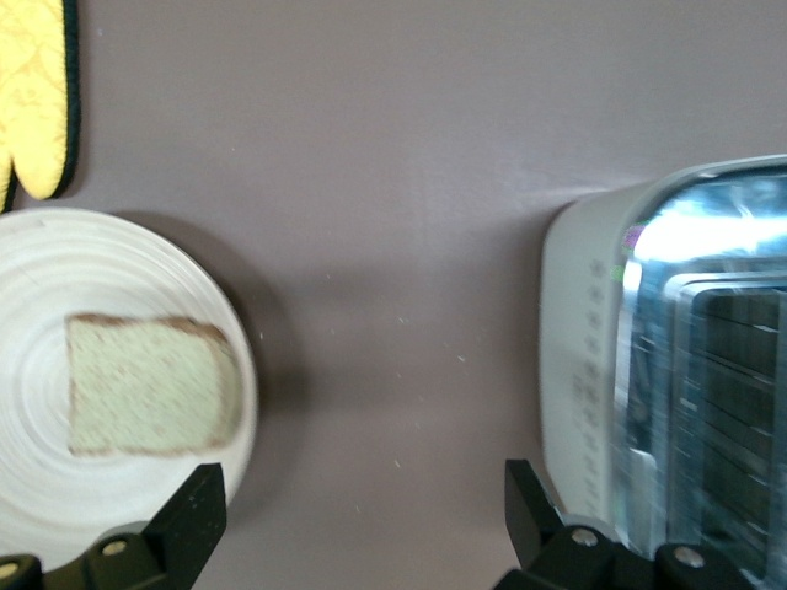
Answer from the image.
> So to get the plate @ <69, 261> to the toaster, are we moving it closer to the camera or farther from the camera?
Closer.
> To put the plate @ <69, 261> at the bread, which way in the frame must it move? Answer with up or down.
Down.
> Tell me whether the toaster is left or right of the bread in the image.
Right.
